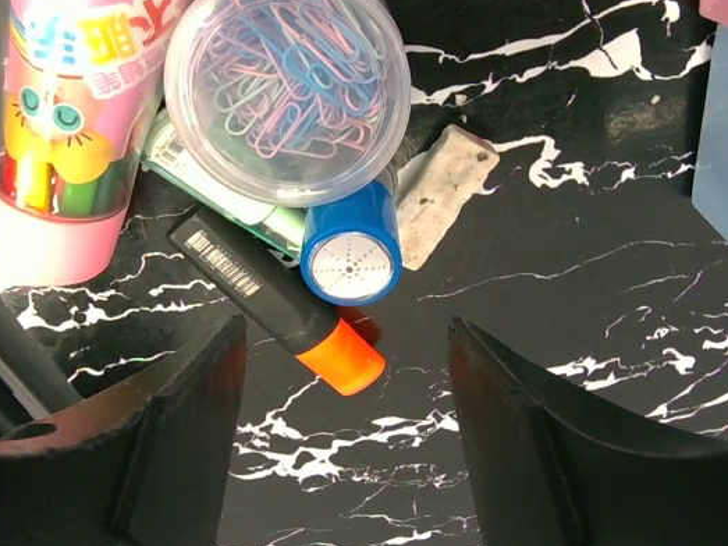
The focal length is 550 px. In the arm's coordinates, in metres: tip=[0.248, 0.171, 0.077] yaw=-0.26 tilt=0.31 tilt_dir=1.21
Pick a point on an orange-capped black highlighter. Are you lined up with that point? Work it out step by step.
Orange-capped black highlighter: pixel (281, 307)
Spot straight below the gripper: (342, 313)
Error right in the image ~ -0.024 m
Error up in the image ~ -0.035 m
Image right, in the arm's axes = (cos(yaw), sin(yaw)) = (cos(-0.26), sin(-0.26)) = (0.966, -0.257)
Image up, in the arm's axes = (-sin(yaw), cos(yaw)) = (0.257, 0.966)
Move = error right * image right + error up * image up = -0.024 * (0.966, -0.257) + (-0.035) * (0.257, 0.966) = (-0.032, -0.028) m
Target = tip + move = (0.248, 0.171) + (-0.032, -0.028) = (0.216, 0.143) m
Distance to move = sqrt((-0.032)**2 + (-0.028)**2) = 0.043 m
Lined up (within 0.02 m)? 0.043 >= 0.02, so no
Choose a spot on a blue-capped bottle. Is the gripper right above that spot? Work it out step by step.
Blue-capped bottle: pixel (351, 259)
Spot straight below the gripper: (342, 313)
Error right in the image ~ 0.002 m
Error up in the image ~ 0.018 m
Image right, in the arm's axes = (cos(yaw), sin(yaw)) = (cos(-0.26), sin(-0.26)) = (0.966, -0.257)
Image up, in the arm's axes = (-sin(yaw), cos(yaw)) = (0.257, 0.966)
Move = error right * image right + error up * image up = 0.002 * (0.966, -0.257) + 0.018 * (0.257, 0.966) = (0.007, 0.017) m
Target = tip + move = (0.248, 0.171) + (0.007, 0.017) = (0.255, 0.188) m
Distance to move = sqrt(0.007**2 + 0.017**2) = 0.018 m
Lined up (within 0.02 m)? 0.018 < 0.02, so yes
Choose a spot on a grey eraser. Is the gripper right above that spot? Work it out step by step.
Grey eraser: pixel (444, 197)
Spot straight below the gripper: (342, 313)
Error right in the image ~ 0.036 m
Error up in the image ~ 0.011 m
Image right, in the arm's axes = (cos(yaw), sin(yaw)) = (cos(-0.26), sin(-0.26)) = (0.966, -0.257)
Image up, in the arm's axes = (-sin(yaw), cos(yaw)) = (0.257, 0.966)
Move = error right * image right + error up * image up = 0.036 * (0.966, -0.257) + 0.011 * (0.257, 0.966) = (0.038, 0.001) m
Target = tip + move = (0.248, 0.171) + (0.038, 0.001) = (0.286, 0.172) m
Distance to move = sqrt(0.038**2 + 0.001**2) = 0.038 m
Lined up (within 0.02 m)? 0.038 >= 0.02, so no
